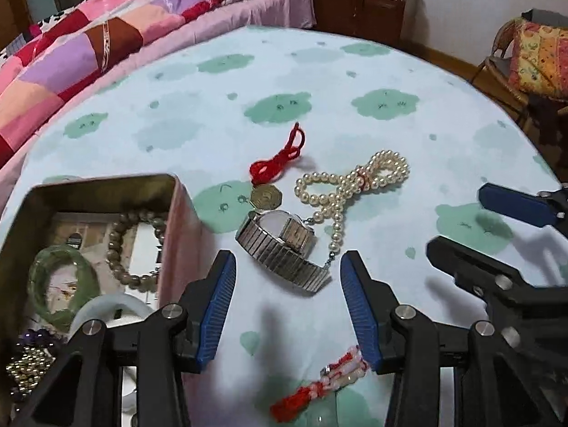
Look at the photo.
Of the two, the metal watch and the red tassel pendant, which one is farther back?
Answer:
metal watch
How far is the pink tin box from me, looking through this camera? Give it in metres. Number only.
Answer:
0.153
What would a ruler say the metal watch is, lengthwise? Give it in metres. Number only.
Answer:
0.059
